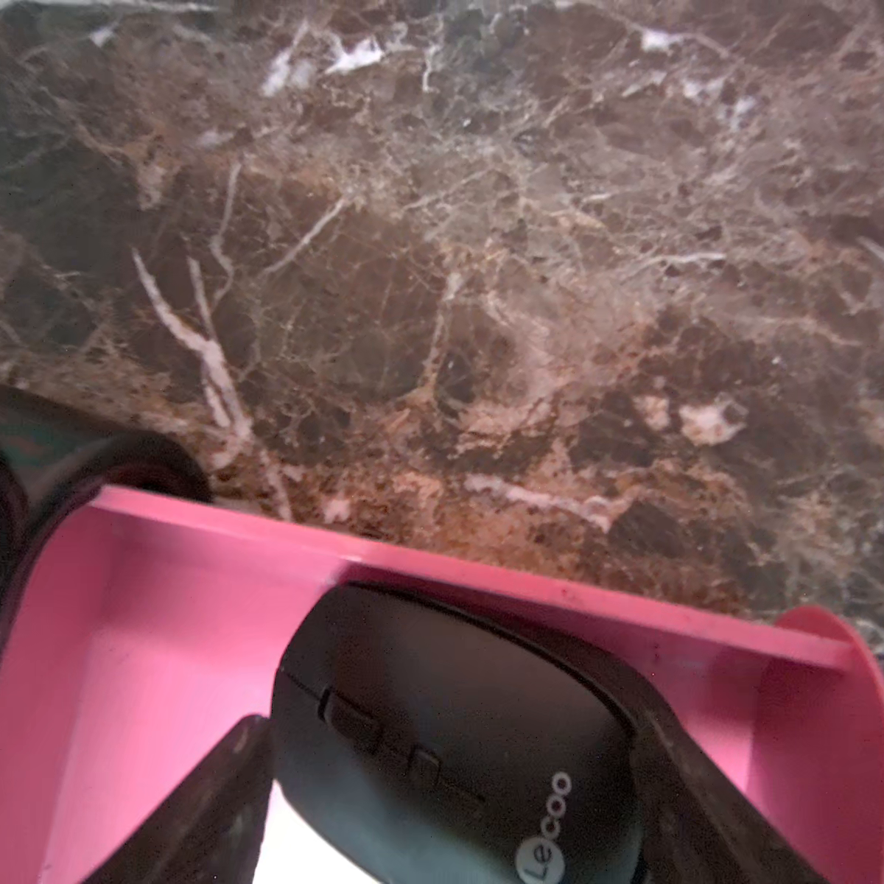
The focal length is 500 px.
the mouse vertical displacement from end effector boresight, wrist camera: Down: 0.5 cm
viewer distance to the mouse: 9.7 cm
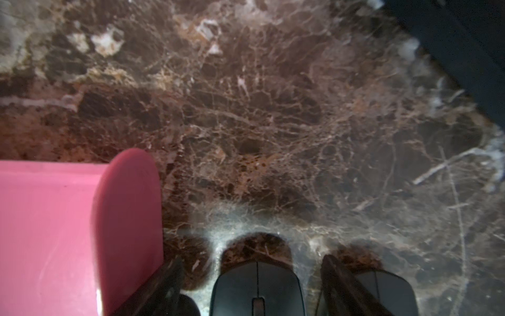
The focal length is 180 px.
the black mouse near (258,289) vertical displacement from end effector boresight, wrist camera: Down: 1.5 cm
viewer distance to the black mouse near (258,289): 9.9 cm
